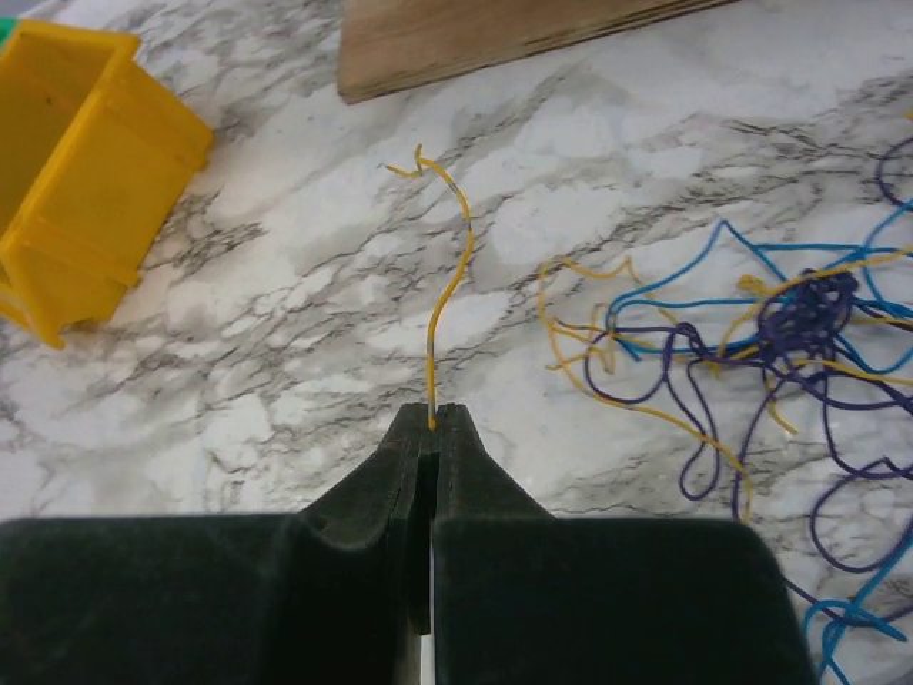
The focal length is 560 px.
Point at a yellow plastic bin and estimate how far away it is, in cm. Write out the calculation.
Pixel: (103, 149)
Opposite edges: (106, 33), (106, 318)
Size in the image = 318 - 33 = 285 px
Real size ≈ 16.7 cm
Depth = focal length · real size / size in the image = 560 · 16.7 / 285 = 32.8 cm
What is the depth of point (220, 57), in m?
0.411
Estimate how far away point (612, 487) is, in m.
0.226
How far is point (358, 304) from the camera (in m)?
0.297
